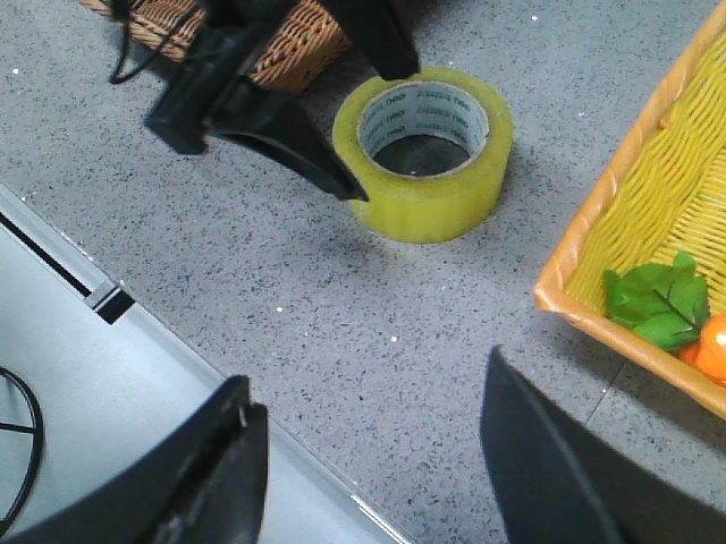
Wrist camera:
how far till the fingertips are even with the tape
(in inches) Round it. 12 inches
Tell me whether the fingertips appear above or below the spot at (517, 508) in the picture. above
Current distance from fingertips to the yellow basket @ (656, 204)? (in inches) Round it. 11 inches
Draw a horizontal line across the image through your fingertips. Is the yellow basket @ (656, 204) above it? yes
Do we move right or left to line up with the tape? right
